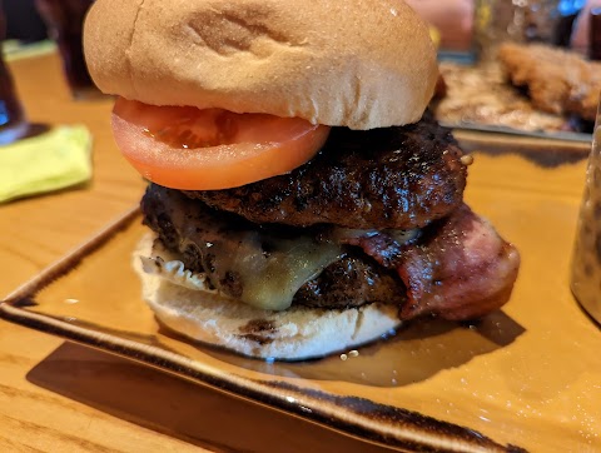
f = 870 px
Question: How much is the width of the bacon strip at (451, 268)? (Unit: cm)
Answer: ~3.9 centimeters

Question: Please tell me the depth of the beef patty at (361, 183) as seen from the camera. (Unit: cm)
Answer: ~28.9 centimeters

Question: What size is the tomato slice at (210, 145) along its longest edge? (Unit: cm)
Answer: ~6.7 centimeters

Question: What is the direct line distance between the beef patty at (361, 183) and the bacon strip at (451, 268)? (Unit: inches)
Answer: ~1.8 inches

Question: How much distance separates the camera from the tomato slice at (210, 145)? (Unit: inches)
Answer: ~11.4 inches

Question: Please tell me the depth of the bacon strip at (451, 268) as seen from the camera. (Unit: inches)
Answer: ~11.9 inches

